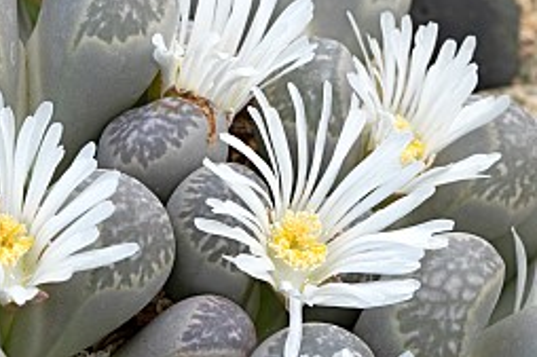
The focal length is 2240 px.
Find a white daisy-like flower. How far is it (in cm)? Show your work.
Location: (324, 216)
Opposite edges: (223, 136), (417, 288)
Span in pixels = sqrt((417 - 223)^2 + (288 - 136)^2) = 246 px
Real span: about 2.8 cm
Depth = focal length * real span / span in pixels = 2240 * 2.8 / 246 = 25.5 cm
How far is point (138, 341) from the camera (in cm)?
25.3
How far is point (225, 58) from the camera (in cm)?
25.8
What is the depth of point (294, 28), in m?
0.259
